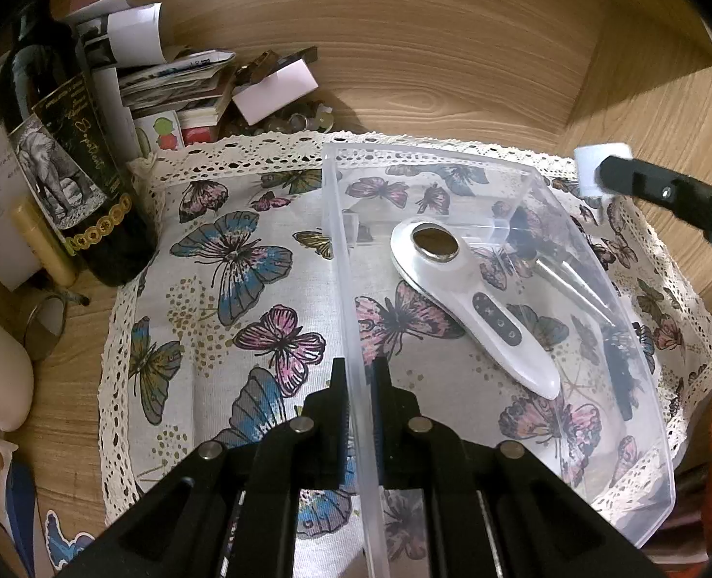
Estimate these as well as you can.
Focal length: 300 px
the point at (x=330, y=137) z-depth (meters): 0.241
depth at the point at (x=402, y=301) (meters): 0.195
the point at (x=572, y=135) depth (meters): 0.359
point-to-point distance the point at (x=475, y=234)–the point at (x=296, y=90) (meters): 0.202
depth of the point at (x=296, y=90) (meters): 0.220
